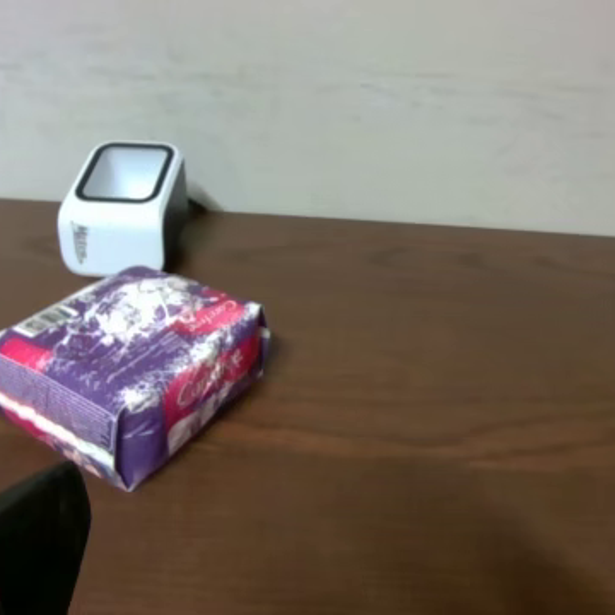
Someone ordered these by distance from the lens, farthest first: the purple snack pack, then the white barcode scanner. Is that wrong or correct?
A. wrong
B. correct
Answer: A.
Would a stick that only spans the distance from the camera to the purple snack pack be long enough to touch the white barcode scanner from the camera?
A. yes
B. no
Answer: B.
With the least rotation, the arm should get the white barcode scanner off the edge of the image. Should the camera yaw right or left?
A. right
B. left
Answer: A.
